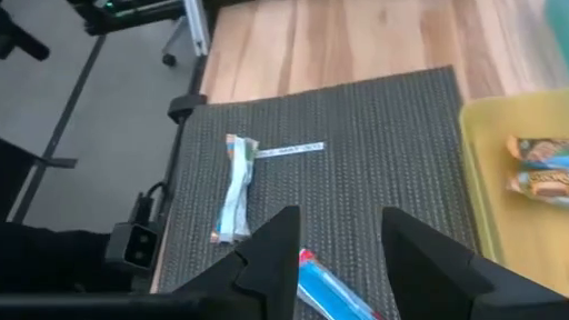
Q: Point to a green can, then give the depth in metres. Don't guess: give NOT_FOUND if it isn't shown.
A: NOT_FOUND
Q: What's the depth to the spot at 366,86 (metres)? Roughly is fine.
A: 0.45 m.
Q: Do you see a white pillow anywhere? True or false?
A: False.
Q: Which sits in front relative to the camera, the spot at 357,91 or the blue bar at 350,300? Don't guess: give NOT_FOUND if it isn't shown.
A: The blue bar at 350,300.
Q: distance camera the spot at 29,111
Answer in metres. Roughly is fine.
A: 2.16 m.
